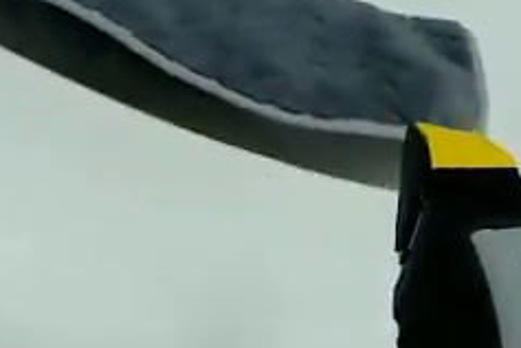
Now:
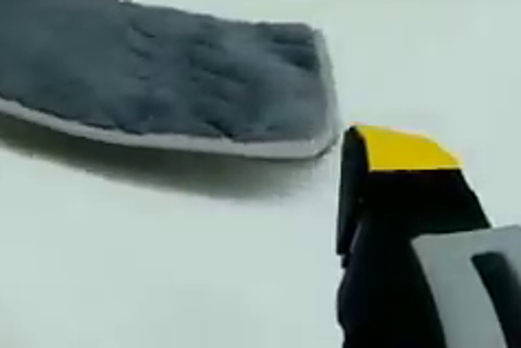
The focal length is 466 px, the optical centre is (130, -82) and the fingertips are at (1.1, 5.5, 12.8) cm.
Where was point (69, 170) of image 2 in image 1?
[213, 143]
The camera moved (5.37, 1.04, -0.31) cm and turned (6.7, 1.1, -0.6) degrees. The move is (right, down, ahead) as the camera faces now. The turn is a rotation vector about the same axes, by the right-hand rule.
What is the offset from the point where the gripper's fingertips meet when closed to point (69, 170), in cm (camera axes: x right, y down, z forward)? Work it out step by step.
Same point in image 1: (213, 143)
Lens distortion: too large to triangulate
Depth ≈ 18.0 cm
Right of the camera ≈ -2.6 cm
Down from the camera ≈ 10.9 cm
From the fingertips = (right, down, depth) - fingertips = (-2.6, 10.9, 18.0) - (1.1, 5.5, 12.8) = (-3.7, 5.4, 5.2) cm
If I closed now, would that point be between the fingertips? no
